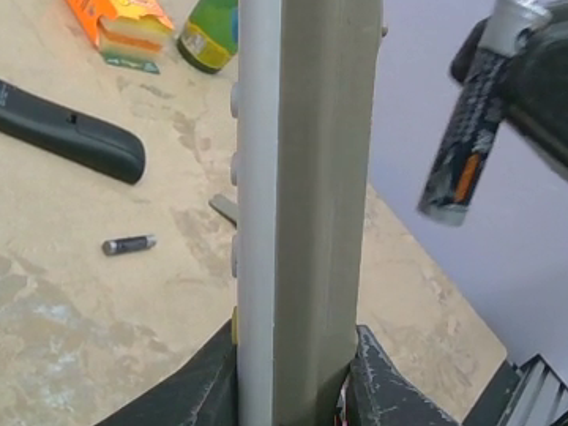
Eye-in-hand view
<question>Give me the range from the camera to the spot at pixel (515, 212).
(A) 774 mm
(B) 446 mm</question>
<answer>(A)</answer>
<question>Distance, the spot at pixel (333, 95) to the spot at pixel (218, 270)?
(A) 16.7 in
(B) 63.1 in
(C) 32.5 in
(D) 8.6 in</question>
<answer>(A)</answer>
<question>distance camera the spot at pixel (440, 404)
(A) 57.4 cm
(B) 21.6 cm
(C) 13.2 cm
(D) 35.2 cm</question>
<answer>(A)</answer>
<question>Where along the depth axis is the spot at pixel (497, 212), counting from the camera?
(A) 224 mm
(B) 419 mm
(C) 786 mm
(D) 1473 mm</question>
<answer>(C)</answer>
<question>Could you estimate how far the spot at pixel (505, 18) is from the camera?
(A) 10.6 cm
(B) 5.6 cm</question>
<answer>(A)</answer>
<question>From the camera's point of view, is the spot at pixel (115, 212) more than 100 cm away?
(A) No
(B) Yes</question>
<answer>(A)</answer>
